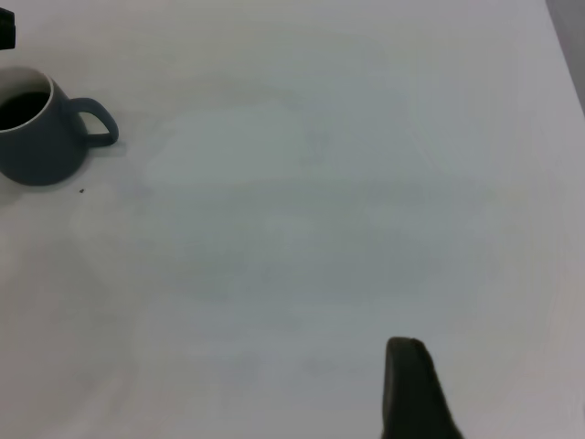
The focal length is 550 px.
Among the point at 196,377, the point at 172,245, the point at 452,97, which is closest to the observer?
the point at 196,377

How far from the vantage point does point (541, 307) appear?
0.505 metres

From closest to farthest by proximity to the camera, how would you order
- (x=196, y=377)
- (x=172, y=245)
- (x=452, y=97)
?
(x=196, y=377), (x=172, y=245), (x=452, y=97)

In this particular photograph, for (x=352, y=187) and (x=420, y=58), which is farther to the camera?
(x=420, y=58)

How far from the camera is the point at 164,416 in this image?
45.8 centimetres

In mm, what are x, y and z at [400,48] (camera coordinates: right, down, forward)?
(133, -208, 659)

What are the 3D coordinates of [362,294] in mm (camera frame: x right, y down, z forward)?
(69, 65, 510)

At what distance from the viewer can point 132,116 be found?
610mm

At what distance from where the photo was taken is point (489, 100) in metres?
0.621

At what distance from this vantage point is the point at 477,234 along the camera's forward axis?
0.540 m

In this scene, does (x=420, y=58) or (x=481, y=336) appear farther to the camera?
(x=420, y=58)

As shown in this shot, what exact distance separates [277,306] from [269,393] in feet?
0.252

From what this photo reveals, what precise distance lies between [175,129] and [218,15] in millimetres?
177

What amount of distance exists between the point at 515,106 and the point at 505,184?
0.347 ft

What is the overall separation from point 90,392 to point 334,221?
0.266 metres

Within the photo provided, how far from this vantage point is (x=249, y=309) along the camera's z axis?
1.649ft

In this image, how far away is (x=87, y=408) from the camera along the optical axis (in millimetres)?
462

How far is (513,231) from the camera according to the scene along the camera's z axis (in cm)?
54.2

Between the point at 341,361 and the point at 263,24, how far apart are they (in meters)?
0.418

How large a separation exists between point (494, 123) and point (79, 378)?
1.587 feet

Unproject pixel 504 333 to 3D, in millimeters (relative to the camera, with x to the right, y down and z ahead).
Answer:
(190, 96, 493)

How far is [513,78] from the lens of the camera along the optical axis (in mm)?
636

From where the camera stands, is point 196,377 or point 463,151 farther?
point 463,151
